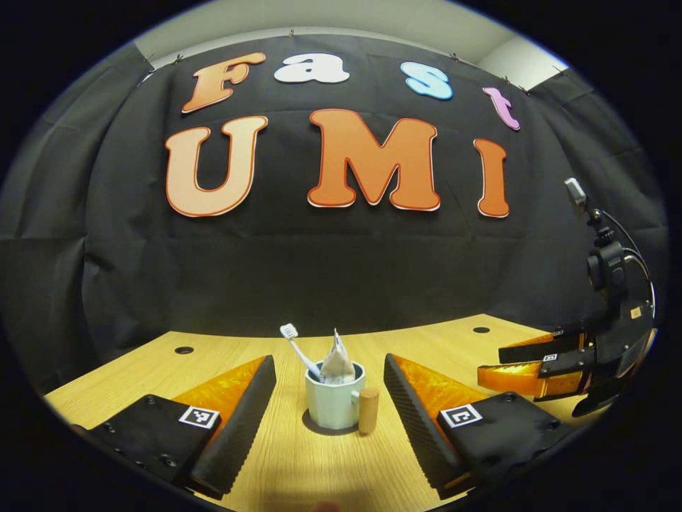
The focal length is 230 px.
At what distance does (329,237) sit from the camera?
567mm

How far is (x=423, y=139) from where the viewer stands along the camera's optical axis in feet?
1.902

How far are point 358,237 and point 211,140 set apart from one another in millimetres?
513

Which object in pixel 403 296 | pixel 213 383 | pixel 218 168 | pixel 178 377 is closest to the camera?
pixel 213 383

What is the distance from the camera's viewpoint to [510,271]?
692 millimetres

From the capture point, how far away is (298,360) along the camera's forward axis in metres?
0.470

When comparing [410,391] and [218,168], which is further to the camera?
[218,168]

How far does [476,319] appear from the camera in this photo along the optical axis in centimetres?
65.9

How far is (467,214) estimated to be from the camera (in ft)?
2.070

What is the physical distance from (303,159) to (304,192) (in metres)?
0.100

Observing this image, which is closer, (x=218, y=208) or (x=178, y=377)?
(x=178, y=377)

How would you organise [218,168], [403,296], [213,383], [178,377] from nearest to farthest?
1. [213,383]
2. [178,377]
3. [218,168]
4. [403,296]

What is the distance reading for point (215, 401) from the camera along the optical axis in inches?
2.84

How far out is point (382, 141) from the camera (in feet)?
1.837

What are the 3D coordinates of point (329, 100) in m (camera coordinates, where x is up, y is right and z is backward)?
(0.515, -0.025, -0.517)

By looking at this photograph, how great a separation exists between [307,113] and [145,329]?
34.34 inches

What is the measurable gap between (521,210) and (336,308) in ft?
2.727

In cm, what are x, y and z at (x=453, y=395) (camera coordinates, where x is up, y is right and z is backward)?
(-7.4, 5.5, -7.9)

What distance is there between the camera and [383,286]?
612 mm

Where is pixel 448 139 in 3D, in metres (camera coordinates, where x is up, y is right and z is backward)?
(0.436, 0.358, -0.595)

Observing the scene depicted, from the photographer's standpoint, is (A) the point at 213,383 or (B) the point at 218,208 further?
(B) the point at 218,208

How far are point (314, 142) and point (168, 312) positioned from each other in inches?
27.01

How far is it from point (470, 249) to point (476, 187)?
0.781 feet
